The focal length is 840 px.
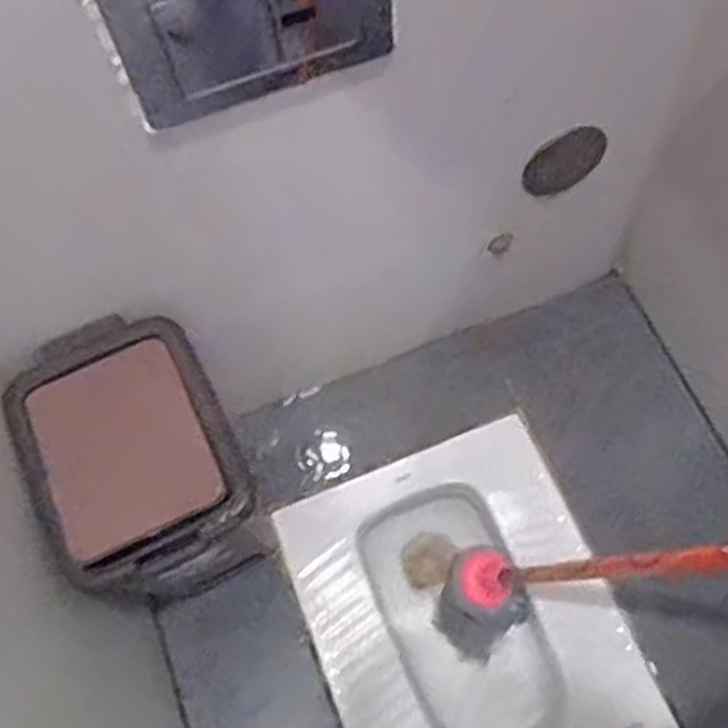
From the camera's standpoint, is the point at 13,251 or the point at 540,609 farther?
the point at 540,609

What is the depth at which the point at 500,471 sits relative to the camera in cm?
123.3

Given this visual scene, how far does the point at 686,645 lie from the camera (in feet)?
3.647

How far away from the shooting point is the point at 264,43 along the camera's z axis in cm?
72.4

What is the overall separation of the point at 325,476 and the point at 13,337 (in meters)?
0.473

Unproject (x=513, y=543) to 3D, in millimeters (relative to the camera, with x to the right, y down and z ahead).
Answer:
(217, 259, 1204)

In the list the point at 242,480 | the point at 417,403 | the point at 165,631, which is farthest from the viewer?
the point at 417,403

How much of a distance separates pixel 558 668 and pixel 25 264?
0.874 meters

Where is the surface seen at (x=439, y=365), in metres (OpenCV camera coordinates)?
(0.114, 0.002, 1.262)

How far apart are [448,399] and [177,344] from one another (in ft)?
1.555

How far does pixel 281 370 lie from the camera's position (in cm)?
123.9

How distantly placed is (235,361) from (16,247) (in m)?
0.336

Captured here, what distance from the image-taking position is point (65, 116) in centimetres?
99.9

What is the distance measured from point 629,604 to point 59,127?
95.5cm

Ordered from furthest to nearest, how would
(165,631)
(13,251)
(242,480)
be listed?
(165,631) > (13,251) > (242,480)

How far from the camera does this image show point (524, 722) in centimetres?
112.7

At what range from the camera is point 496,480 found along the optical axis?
1229mm

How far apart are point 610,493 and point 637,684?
0.268m

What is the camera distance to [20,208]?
1.013m

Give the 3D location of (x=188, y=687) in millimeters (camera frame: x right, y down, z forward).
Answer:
(-233, 432, 1112)

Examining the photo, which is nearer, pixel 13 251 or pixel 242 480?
pixel 242 480

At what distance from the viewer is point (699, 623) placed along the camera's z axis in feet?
3.664
